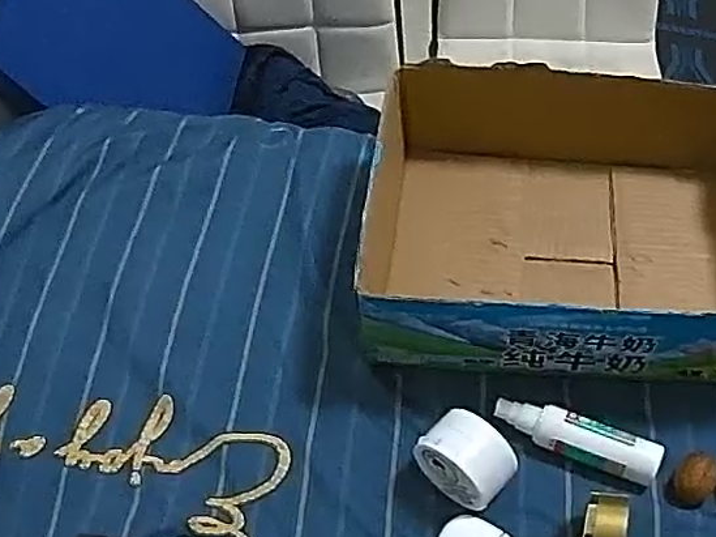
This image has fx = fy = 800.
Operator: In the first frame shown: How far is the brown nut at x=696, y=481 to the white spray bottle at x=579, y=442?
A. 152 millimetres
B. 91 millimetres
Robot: B.
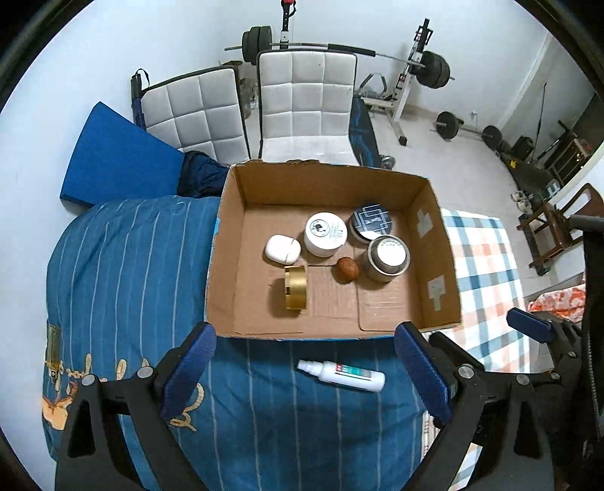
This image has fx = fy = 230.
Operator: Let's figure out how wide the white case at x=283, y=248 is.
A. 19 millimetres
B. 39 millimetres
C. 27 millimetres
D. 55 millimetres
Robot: D.
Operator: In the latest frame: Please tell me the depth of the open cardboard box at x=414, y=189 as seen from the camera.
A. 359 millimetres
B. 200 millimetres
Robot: A.
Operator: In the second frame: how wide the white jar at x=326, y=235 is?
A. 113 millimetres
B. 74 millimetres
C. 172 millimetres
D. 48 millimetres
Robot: B.
